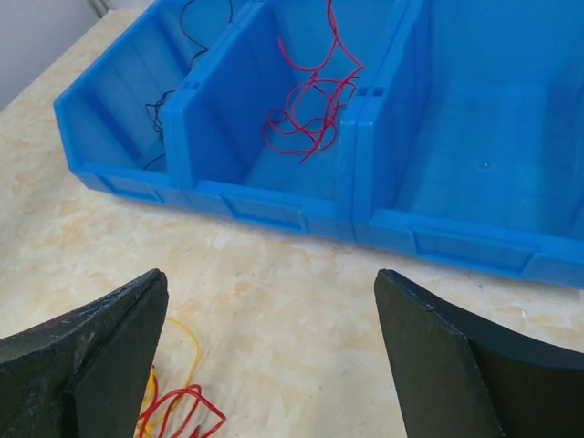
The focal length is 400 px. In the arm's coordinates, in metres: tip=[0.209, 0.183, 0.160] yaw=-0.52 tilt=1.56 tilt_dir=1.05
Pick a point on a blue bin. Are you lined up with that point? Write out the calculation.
Blue bin: at (512, 134)
Going straight down, the gripper lands at: (337, 393)
Offset right in the image ≈ 0.175 m
Offset up in the image ≈ 0.201 m
Image right, in the arm's axes = (cos(yaw), sin(yaw)) = (cos(-0.52), sin(-0.52)) = (0.868, -0.497)
Image up, in the arm's axes = (-sin(yaw), cos(yaw)) = (0.497, 0.868)
Move = offset right · image right + offset up · image up = 0.175 · (0.868, -0.497) + 0.201 · (0.497, 0.868) = (0.252, 0.087) m
Goal = tip + move = (0.209, 0.183) + (0.252, 0.087) = (0.461, 0.270) m
Distance to move = √(0.252² + 0.087²) = 0.267 m
Lined up (within 0.02 m)? 0.267 ≥ 0.02, so no
